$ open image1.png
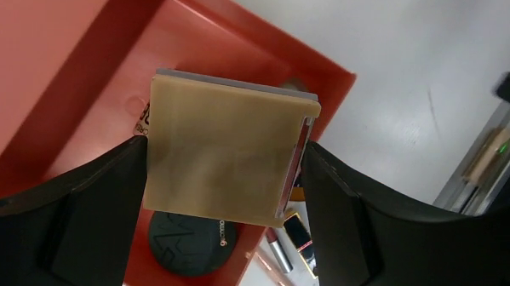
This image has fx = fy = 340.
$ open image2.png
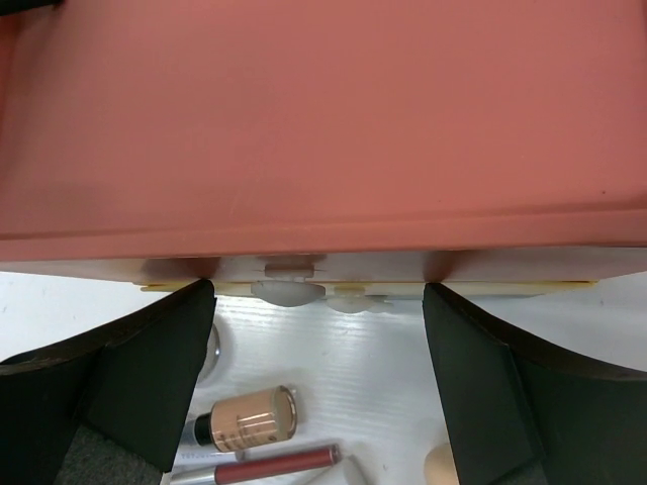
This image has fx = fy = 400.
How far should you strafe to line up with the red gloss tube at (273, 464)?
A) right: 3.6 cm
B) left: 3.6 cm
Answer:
B) left: 3.6 cm
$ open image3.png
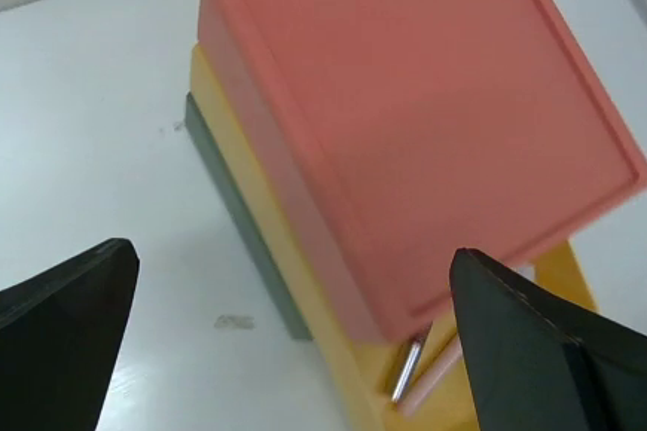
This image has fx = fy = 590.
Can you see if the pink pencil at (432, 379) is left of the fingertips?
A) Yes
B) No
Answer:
B) No
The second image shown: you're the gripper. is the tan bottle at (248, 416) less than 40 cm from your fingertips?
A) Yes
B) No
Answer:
A) Yes
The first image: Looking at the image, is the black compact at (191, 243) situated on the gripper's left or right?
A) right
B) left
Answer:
B) left
